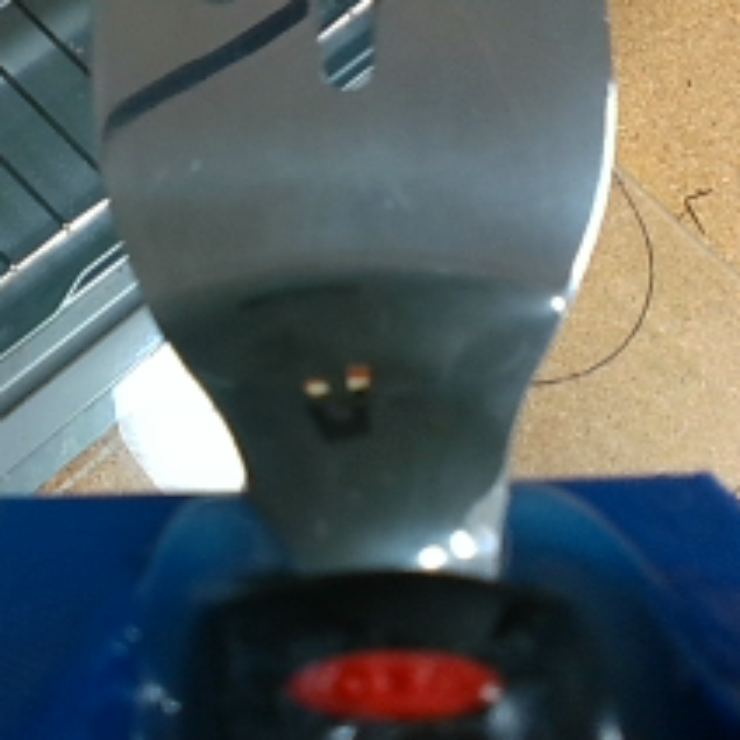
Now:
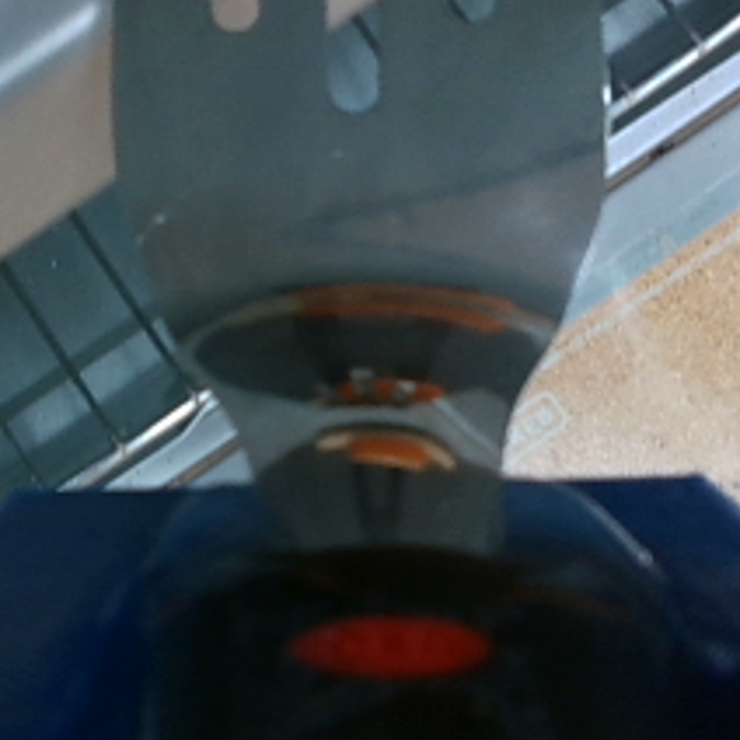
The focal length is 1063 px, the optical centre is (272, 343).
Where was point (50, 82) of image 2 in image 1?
out of view
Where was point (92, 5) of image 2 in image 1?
out of view
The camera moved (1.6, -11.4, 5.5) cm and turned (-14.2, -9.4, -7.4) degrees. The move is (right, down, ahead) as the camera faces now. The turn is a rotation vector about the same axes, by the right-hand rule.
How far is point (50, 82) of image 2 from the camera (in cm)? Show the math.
In image 1: out of view, so can't triangulate
Depth by eye ~ 11.4 cm
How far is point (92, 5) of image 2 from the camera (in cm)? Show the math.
In image 1: out of view, so can't triangulate
Depth by eye ~ 11.2 cm
